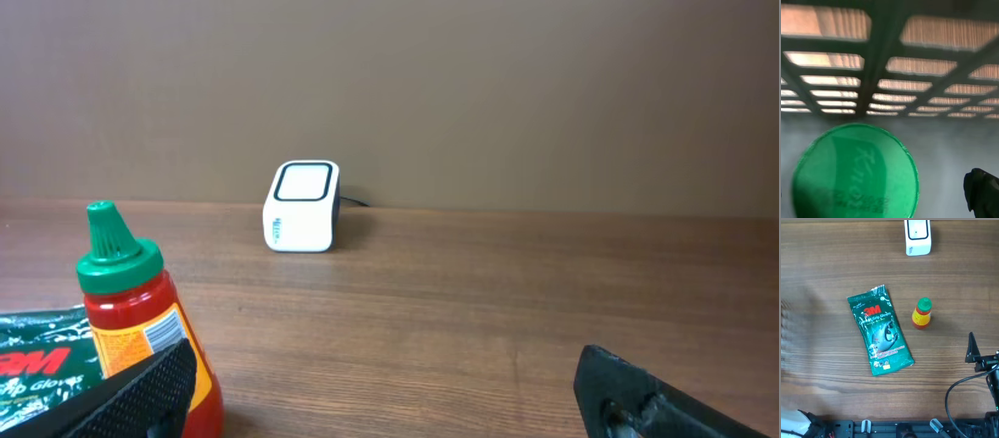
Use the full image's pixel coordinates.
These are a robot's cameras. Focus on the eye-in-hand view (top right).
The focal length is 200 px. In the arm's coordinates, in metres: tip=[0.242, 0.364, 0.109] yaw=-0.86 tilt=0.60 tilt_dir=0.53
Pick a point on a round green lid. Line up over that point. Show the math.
Round green lid: pixel (855, 172)
Spot straight below the gripper: (871, 174)
Offset right in the image ≈ -0.009 m
Offset up in the image ≈ 0.001 m
Image right, in the arm's axes = (cos(yaw), sin(yaw)) = (cos(-0.86), sin(-0.86)) = (0.652, -0.758)
Image up, in the arm's axes = (-sin(yaw), cos(yaw)) = (0.758, 0.652)
Move = offset right × image right + offset up × image up = -0.009 × (0.652, -0.758) + 0.001 × (0.758, 0.652) = (-0.005, 0.007) m
New position = tip + move = (0.242, 0.364) + (-0.005, 0.007) = (0.237, 0.371) m
Length of the move = √((-0.005)² + 0.007²) = 0.009 m
Lined up to begin with (within 0.02 m)? 0.009 < 0.02, so yes
